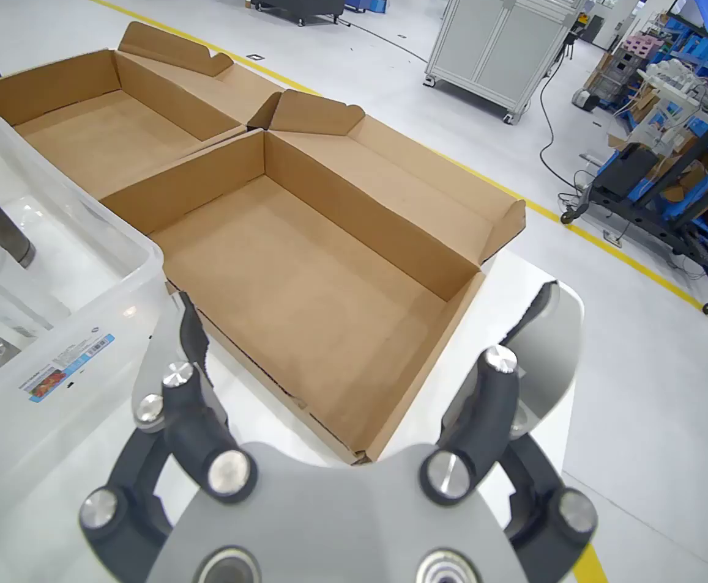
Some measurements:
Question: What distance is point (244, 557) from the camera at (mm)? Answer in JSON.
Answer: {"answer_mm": 49}

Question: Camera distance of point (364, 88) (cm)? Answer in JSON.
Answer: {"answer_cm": 227.6}

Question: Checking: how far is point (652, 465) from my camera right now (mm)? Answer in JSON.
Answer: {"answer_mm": 975}

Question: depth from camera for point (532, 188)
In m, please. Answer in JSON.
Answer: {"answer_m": 1.851}

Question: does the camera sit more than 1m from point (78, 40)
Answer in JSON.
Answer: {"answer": true}

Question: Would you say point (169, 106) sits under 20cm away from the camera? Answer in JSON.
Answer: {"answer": false}

